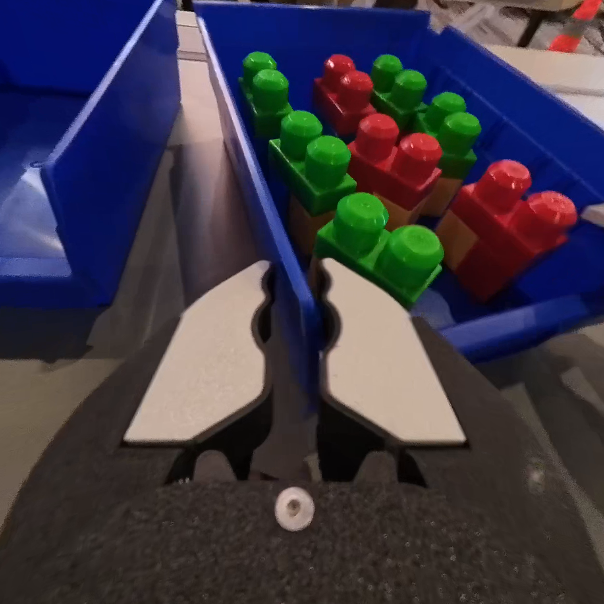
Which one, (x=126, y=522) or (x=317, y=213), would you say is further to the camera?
(x=317, y=213)

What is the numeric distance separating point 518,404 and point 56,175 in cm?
26.2

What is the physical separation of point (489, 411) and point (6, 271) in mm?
198

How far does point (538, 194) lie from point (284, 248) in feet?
0.534

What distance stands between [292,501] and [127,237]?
8.34 inches

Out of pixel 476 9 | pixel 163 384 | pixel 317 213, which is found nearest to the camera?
pixel 163 384

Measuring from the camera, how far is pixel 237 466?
0.161 metres

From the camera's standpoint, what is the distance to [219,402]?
71mm

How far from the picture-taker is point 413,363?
0.080 meters

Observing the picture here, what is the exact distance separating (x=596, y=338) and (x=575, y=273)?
2.43 inches

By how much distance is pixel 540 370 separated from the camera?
0.211 m

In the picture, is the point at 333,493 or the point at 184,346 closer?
the point at 333,493

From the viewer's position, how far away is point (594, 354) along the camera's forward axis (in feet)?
0.728

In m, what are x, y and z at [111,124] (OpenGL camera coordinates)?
(-0.102, 0.095, -0.166)

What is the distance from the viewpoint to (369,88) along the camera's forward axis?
0.242 meters

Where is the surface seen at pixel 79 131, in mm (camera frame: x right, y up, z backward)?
(-96, 74, -133)

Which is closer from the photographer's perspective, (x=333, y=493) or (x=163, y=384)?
(x=333, y=493)

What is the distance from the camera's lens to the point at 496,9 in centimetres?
340.4

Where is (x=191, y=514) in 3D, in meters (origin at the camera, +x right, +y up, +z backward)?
(-0.017, -0.032, -0.050)

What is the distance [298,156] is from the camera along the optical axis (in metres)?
0.202

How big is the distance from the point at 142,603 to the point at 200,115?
0.383 m

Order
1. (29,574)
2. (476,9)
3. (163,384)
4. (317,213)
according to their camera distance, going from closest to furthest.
(29,574) → (163,384) → (317,213) → (476,9)

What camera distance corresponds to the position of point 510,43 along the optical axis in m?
2.790
